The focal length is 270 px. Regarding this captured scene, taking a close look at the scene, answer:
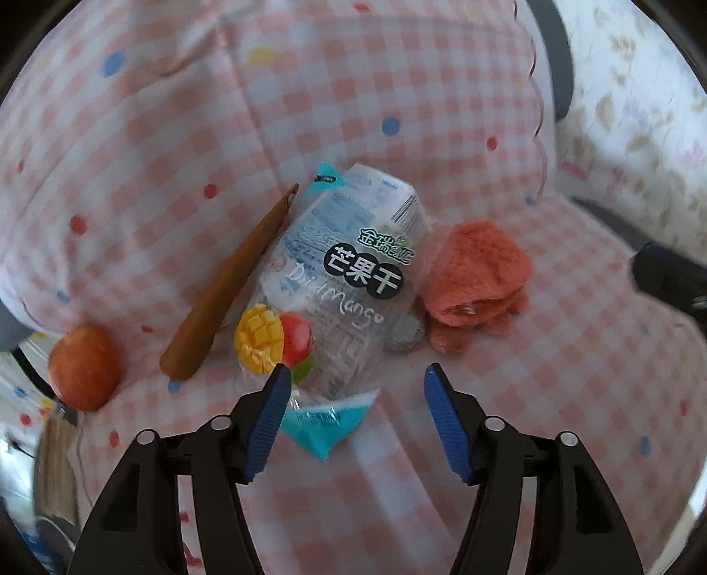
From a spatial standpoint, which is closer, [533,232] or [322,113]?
[322,113]

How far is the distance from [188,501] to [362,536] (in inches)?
3.79

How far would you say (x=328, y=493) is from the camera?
10.4cm

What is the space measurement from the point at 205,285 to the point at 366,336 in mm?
126

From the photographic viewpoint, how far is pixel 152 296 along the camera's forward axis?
0.524 ft

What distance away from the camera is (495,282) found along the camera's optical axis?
0.442 feet

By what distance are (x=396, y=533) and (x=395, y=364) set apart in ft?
0.286

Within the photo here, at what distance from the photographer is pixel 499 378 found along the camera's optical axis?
129 millimetres

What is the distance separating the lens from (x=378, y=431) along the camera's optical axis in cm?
11.9

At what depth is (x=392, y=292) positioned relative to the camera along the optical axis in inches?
4.87

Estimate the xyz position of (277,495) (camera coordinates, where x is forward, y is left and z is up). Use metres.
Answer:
(0.100, 0.037, -0.091)

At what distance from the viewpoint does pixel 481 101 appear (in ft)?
0.558

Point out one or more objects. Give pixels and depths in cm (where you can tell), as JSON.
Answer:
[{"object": "checked cloth", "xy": [397, 79], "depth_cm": 13.9}, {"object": "orange knitted toy", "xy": [475, 274], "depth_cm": 13.6}, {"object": "clear dried-mango bag", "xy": [340, 274]}, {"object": "brown shoehorn", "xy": [225, 291], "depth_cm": 16.0}, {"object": "orange fruit", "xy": [84, 367]}]

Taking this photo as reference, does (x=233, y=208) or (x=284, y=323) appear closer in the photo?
(x=284, y=323)

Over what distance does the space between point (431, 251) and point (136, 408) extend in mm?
232

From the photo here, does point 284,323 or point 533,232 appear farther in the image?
point 533,232

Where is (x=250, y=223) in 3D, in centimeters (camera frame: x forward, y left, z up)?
(17.2, 7.2, 5.4)

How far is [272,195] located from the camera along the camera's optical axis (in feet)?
0.549
